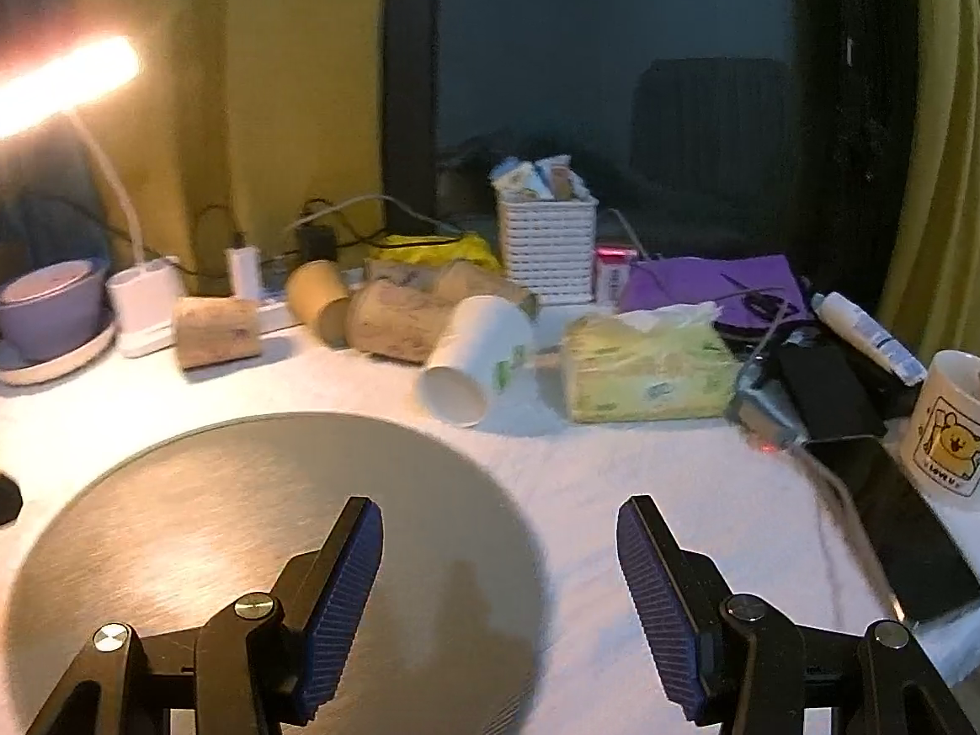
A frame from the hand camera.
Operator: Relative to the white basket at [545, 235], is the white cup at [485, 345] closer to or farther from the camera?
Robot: closer
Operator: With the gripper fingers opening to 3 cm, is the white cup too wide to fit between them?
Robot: yes
